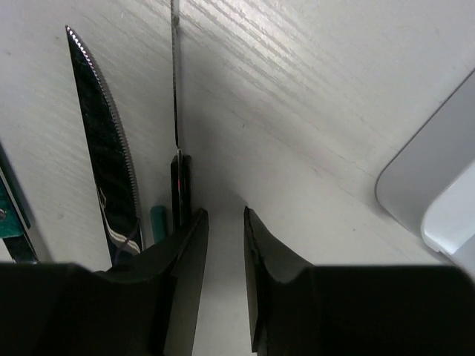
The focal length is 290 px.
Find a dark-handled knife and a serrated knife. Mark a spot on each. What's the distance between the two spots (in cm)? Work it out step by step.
Dark-handled knife: pixel (179, 186), depth ~ 14.0 cm
Serrated knife: pixel (105, 148), depth ~ 12.8 cm
Gap in the image plane ~ 3.5 cm
Depth gap = 14.0 - 12.8 = 1.2 cm
Total distance = sqrt(gap in the image plane**2 + depth gap**2) = sqrt(3.5**2 + 1.2**2) = 3.7 cm
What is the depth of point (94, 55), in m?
0.116
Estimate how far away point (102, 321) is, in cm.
4.3
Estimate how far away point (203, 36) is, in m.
0.118
